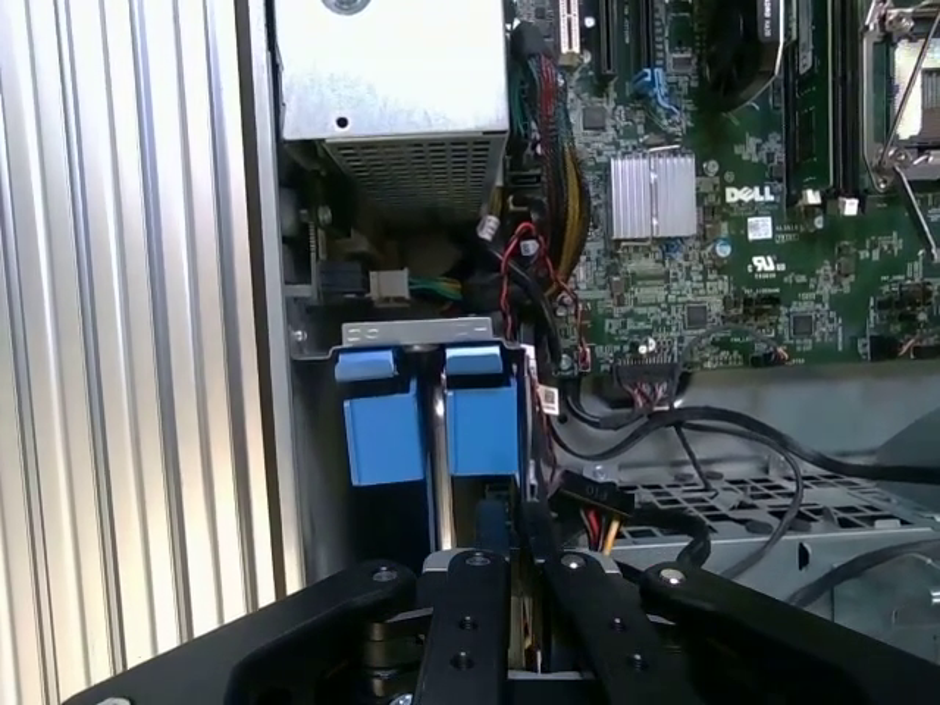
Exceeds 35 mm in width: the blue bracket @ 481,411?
no
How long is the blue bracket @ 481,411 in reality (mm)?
close to 39 mm
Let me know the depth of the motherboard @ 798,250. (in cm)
That's 31.0 cm.
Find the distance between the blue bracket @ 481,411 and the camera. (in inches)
Close to 6.8 in.
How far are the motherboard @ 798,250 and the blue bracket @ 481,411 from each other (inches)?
It's about 9.2 in.
